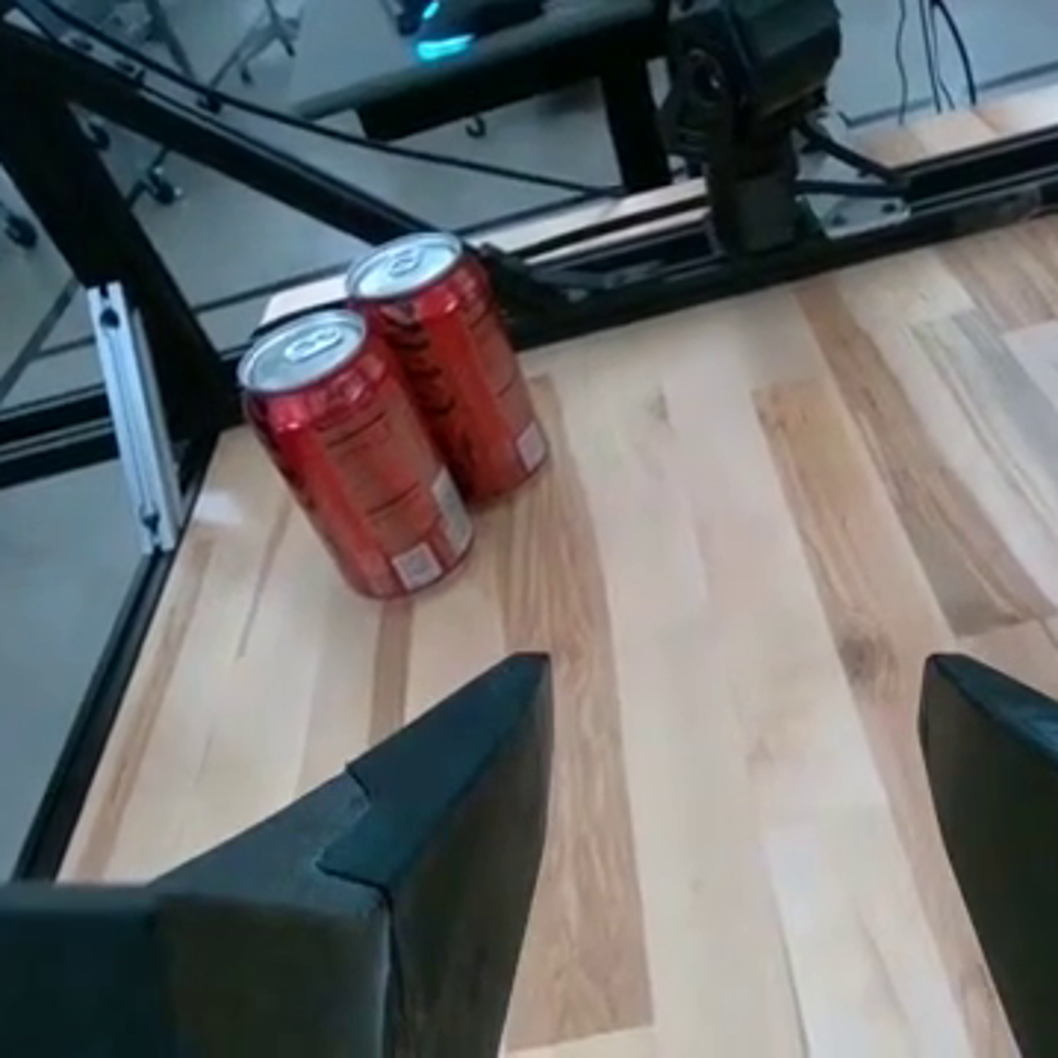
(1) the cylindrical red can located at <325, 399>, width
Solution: 5.8 cm
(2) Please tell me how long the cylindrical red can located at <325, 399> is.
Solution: 12.7 cm
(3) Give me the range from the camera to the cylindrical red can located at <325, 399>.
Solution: 37.3 cm
